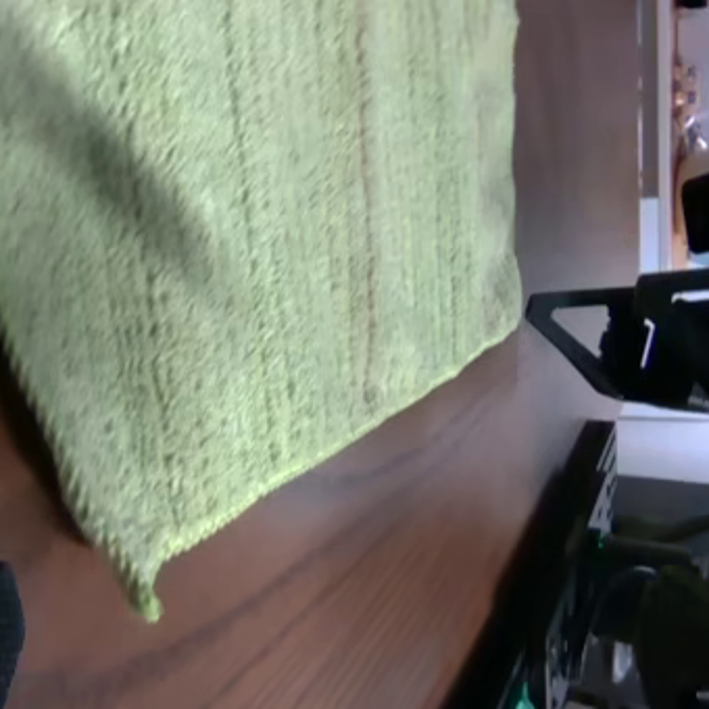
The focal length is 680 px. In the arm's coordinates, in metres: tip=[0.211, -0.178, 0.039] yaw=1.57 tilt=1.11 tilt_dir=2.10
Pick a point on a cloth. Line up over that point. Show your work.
Cloth: pixel (236, 136)
Spot straight below the gripper: (70, 545)
Gap right in the picture ≈ 0.042 m
Gap up in the picture ≈ 0.084 m
Picture right, in the arm's axes = (cos(yaw), sin(yaw)) = (cos(1.57), sin(1.57)) = (0.001, 1.000)
Picture up, in the arm's axes = (-sin(yaw), cos(yaw)) = (-1.000, 0.001)
Move = gap right × picture right + gap up × picture up = 0.042 × (0.001, 1.000) + 0.084 × (-1.000, 0.001) = (-0.084, 0.042) m
Goal = tip + move = (0.211, -0.178) + (-0.084, 0.042) = (0.127, -0.136) m
Length of the move = √((-0.084)² + 0.042²) = 0.094 m
Lined up before the move (within 0.02 m)? 0.094 ≥ 0.02, so no
